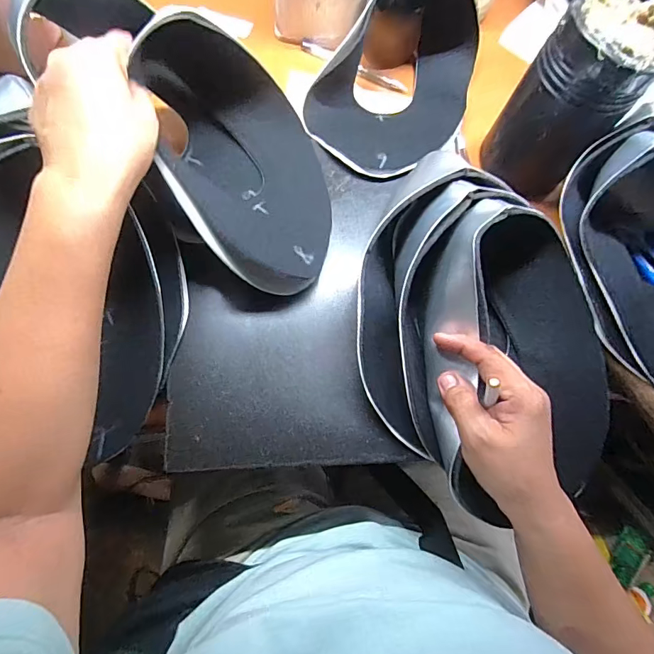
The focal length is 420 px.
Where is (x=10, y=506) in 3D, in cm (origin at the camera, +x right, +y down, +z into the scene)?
(-17.6, 10.0, 22.0)

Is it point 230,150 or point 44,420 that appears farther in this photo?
point 230,150

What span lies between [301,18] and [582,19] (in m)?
0.286

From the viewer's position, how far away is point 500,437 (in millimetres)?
298

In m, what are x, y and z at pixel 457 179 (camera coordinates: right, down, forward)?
(0.104, -0.118, 0.348)

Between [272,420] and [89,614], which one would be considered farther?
[89,614]

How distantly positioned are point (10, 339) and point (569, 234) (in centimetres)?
43.9

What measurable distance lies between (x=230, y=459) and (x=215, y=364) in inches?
3.26

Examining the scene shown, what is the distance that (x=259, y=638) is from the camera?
0.720 ft

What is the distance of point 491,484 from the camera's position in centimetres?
30.4

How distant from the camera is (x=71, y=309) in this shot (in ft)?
0.797

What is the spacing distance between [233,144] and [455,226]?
23.5 cm

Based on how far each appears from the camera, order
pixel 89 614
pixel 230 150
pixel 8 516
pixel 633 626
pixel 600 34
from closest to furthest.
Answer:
pixel 8 516 < pixel 633 626 < pixel 600 34 < pixel 230 150 < pixel 89 614

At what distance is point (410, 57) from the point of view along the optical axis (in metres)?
0.507

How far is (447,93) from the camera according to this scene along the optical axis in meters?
0.493

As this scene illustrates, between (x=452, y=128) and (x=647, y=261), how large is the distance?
23.6 centimetres

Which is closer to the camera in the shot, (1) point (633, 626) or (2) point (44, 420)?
(2) point (44, 420)

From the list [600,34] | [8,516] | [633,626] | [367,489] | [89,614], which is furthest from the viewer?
[89,614]

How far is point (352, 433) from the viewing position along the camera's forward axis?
0.361 m

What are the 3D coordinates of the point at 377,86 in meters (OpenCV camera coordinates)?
(0.057, -0.281, 0.502)

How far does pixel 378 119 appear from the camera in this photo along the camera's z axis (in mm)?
478

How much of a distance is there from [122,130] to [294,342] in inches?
8.21

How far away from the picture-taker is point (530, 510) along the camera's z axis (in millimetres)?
299
